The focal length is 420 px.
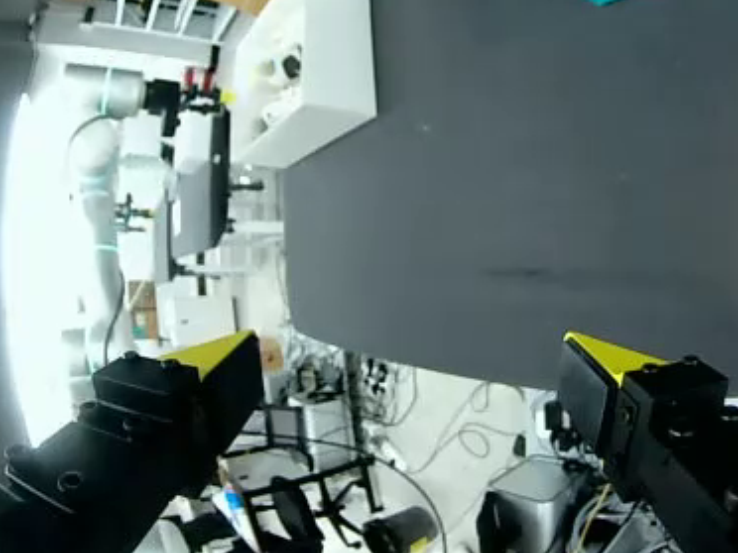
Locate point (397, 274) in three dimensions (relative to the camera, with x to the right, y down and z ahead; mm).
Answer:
(44, -3, 648)

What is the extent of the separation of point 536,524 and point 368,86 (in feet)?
3.77

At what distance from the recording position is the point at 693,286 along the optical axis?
0.30 metres

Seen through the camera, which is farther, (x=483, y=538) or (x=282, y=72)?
(x=483, y=538)

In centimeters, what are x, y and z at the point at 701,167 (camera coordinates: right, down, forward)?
(29.2, -8.2, 27.7)

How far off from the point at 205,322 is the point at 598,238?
384.3cm

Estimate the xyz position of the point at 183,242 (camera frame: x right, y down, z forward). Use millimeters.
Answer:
(-1044, -150, 2203)

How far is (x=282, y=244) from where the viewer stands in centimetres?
292.8

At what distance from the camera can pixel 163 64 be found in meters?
4.38

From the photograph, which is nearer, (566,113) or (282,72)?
(566,113)

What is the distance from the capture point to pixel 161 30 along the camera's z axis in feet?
13.40

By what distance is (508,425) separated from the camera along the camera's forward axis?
1422mm

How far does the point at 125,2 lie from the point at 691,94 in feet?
18.81

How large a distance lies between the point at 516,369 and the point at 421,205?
265 mm

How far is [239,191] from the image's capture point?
1879 mm

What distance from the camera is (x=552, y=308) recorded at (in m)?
0.43

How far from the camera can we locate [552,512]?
927 millimetres

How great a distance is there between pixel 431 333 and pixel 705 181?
40.9 cm

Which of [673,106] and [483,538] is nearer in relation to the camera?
[673,106]

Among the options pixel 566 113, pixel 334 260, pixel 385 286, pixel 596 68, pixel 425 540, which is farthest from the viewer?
pixel 425 540

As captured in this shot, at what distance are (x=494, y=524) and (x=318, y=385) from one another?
1425 millimetres

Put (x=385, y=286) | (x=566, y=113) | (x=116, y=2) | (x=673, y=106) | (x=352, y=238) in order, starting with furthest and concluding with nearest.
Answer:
(x=116, y=2) > (x=352, y=238) > (x=385, y=286) > (x=566, y=113) > (x=673, y=106)

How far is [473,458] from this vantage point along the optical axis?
1.57 m
